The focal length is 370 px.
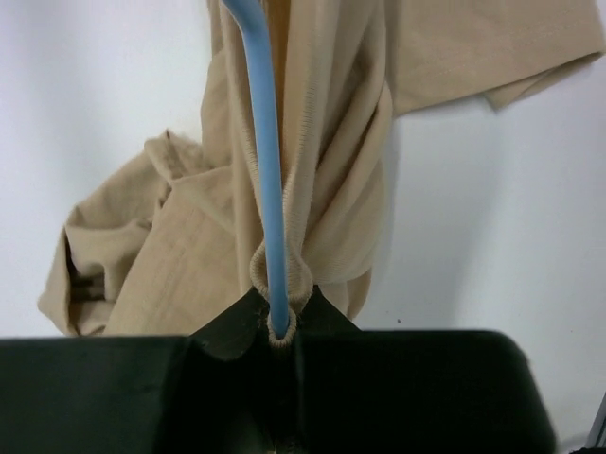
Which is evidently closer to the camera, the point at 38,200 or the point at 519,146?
the point at 519,146

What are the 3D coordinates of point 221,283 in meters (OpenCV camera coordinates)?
(-0.044, 0.029, 0.191)

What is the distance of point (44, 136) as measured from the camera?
0.265 meters

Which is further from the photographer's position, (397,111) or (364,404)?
(397,111)

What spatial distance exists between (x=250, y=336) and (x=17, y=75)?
0.937 feet

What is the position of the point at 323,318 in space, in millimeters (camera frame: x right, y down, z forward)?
(4, 22, 89)

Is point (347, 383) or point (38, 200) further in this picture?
point (38, 200)

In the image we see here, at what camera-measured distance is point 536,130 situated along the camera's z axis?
194 millimetres

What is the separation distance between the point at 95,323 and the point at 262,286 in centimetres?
18.9

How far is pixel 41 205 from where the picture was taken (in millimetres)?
288

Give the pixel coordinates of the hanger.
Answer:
[268, 180]

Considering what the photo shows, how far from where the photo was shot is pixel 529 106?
19.1 cm

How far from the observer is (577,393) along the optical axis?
9.54 inches

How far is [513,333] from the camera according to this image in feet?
0.777

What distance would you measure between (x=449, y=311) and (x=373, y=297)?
1.95 inches

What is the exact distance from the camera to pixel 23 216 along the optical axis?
0.296 m

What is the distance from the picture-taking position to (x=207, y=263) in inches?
7.56

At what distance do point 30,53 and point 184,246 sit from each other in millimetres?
180
